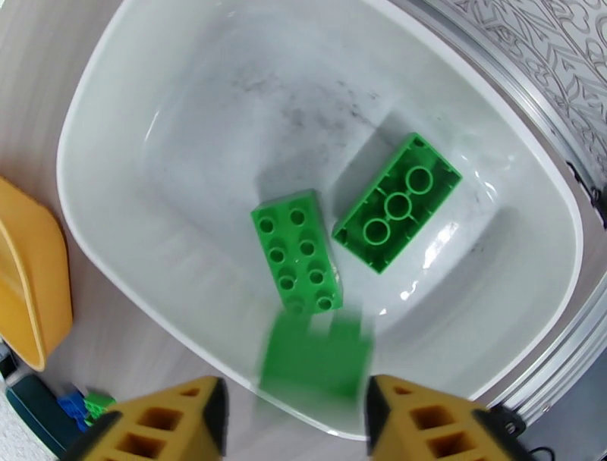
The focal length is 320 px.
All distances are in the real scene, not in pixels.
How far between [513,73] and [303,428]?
30.1cm

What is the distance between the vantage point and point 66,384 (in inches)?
11.76

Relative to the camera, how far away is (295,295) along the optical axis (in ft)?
0.524

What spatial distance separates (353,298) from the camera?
7.36 inches

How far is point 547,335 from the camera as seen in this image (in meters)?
0.174

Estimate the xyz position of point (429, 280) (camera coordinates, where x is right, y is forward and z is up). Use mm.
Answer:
(75, 176, -27)

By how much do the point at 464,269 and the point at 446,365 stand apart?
2.24 inches

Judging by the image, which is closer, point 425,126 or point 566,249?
point 566,249

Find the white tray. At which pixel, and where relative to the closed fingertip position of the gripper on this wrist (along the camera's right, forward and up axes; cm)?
(152,91), offset (-8.9, 6.8, 13.3)

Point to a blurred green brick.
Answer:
(316, 355)

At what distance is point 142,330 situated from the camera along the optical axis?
0.225m

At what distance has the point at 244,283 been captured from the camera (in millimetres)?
192

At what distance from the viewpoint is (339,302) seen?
0.162 m

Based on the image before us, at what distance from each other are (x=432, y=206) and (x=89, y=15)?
27.2 centimetres

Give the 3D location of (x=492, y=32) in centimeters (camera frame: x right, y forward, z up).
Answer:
(12.7, 14.7, 13.5)

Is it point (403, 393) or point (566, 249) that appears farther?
point (566, 249)

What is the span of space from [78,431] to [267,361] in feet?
1.513

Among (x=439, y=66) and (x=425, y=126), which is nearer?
(x=439, y=66)

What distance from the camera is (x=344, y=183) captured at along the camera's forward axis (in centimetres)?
16.6
